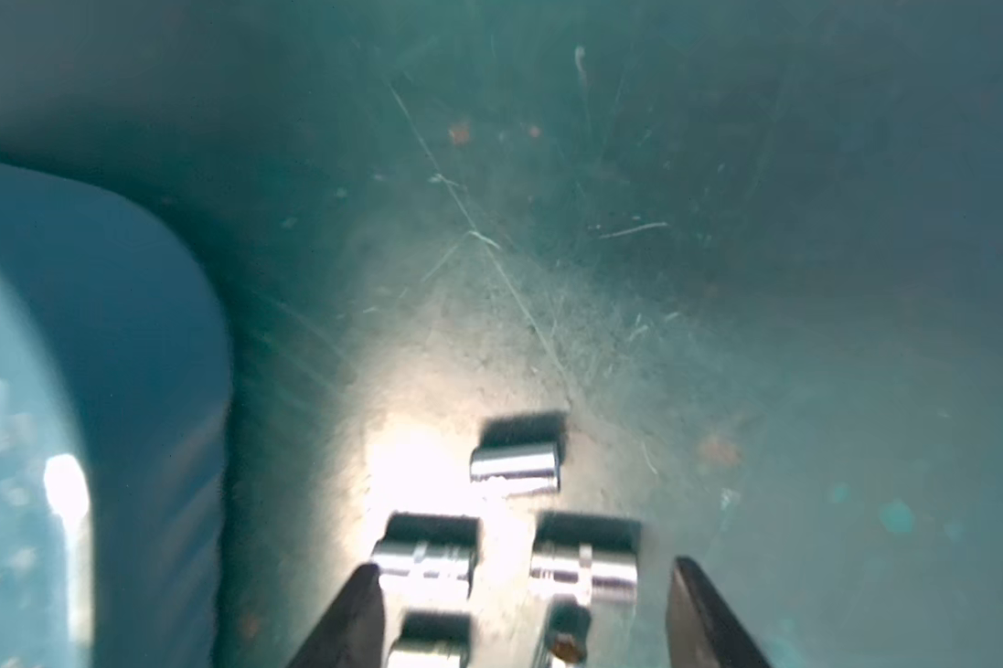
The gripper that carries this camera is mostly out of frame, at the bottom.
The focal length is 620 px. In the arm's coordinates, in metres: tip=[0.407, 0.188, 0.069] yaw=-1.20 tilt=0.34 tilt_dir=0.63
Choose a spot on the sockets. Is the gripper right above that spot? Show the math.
Sockets: pixel (514, 464)
Where the gripper would land: (533, 467)
Error right in the picture ≈ -0.005 m
Error up in the picture ≈ 0.000 m
Picture right, in the arm's axes = (cos(yaw), sin(yaw)) = (cos(-1.20), sin(-1.20)) = (0.362, -0.932)
Picture up, in the arm's axes = (-sin(yaw), cos(yaw)) = (0.932, 0.362)
Move = error right × picture right + error up × picture up = -0.005 × (0.362, -0.932) + 0.000 × (0.932, 0.362) = (-0.002, 0.005) m
Target = tip + move = (0.407, 0.188) + (-0.002, 0.005) = (0.405, 0.193) m
Distance to move = √((-0.002)² + 0.005²) = 0.005 m
Lined up (within 0.02 m)? 0.005 < 0.02, so yes
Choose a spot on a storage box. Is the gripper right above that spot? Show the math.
Storage box: pixel (147, 349)
Where the gripper would land: (533, 467)
Error right in the picture ≈ -0.072 m
Error up in the picture ≈ 0.033 m
Picture right, in the arm's axes = (cos(yaw), sin(yaw)) = (cos(-1.20), sin(-1.20)) = (0.362, -0.932)
Picture up, in the arm's axes = (-sin(yaw), cos(yaw)) = (0.932, 0.362)
Move = error right × picture right + error up × picture up = -0.072 × (0.362, -0.932) + 0.033 × (0.932, 0.362) = (0.005, 0.079) m
Target = tip + move = (0.407, 0.188) + (0.005, 0.079) = (0.412, 0.267) m
Distance to move = √(0.005² + 0.079²) = 0.079 m
Lined up (within 0.02 m)? 0.079 ≥ 0.02, so no
